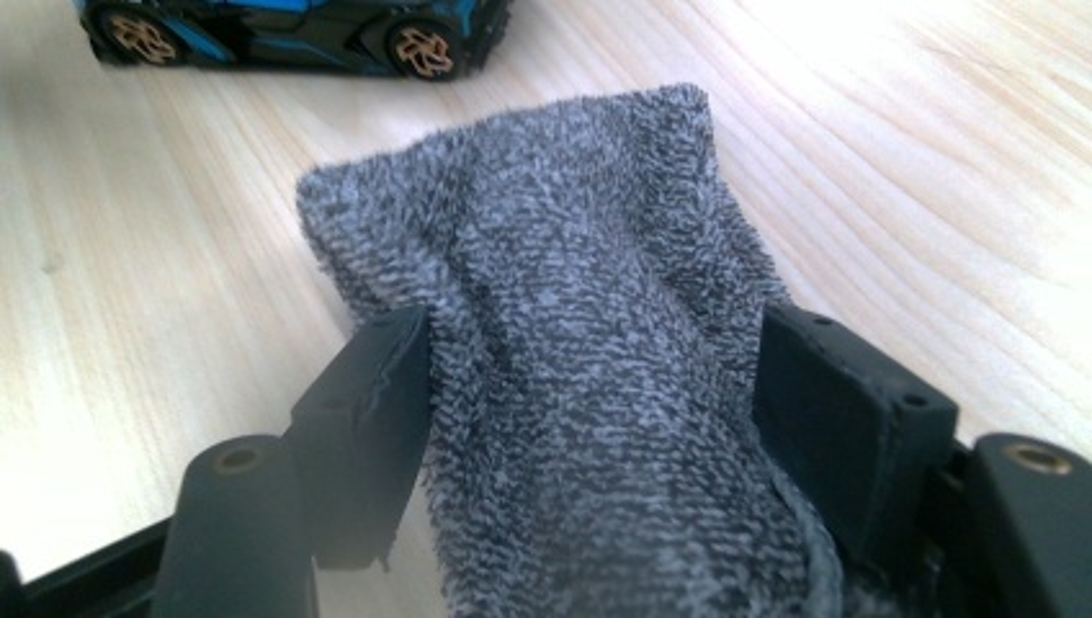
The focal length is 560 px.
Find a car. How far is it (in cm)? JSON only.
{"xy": [426, 39], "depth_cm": 15.9}
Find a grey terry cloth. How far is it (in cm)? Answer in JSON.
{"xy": [552, 225], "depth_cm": 9.5}
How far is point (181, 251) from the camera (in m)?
0.15
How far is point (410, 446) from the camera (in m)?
0.08
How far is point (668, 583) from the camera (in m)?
0.07
